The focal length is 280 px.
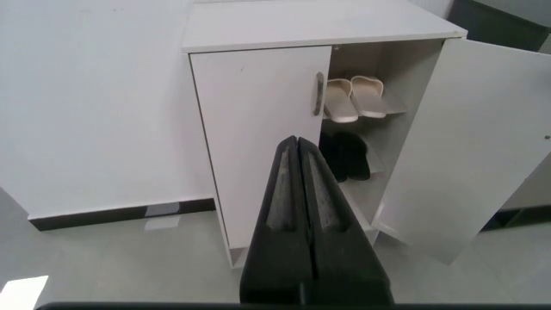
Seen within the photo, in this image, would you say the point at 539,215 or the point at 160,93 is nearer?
the point at 160,93

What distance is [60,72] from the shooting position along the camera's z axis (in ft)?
2.289

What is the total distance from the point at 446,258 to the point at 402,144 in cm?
43.1

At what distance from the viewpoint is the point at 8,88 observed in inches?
27.65

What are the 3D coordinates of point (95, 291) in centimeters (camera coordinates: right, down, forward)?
(-61.8, 45.8, 94.9)

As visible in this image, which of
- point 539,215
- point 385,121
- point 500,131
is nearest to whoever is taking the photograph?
point 500,131

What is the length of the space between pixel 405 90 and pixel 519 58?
241 mm

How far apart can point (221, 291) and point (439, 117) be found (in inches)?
34.38

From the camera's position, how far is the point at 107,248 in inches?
41.25

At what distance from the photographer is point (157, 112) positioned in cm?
82.2

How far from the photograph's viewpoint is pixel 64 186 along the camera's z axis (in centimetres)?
96.7

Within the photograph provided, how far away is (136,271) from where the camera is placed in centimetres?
100.0

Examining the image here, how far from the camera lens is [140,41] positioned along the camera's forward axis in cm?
68.0

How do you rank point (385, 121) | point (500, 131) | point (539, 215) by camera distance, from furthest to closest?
point (539, 215)
point (385, 121)
point (500, 131)

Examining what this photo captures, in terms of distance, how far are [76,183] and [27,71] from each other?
424 millimetres

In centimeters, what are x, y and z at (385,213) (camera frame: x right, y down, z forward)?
(38.2, 18.8, 95.8)

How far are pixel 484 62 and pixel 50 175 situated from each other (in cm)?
127.0

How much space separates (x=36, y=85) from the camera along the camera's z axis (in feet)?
2.327

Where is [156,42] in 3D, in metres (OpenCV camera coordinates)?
(-0.294, -0.288, 0.688)

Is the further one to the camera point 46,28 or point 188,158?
point 188,158

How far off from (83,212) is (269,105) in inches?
36.58

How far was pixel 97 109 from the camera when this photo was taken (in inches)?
30.97

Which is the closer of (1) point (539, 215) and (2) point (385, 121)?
(2) point (385, 121)
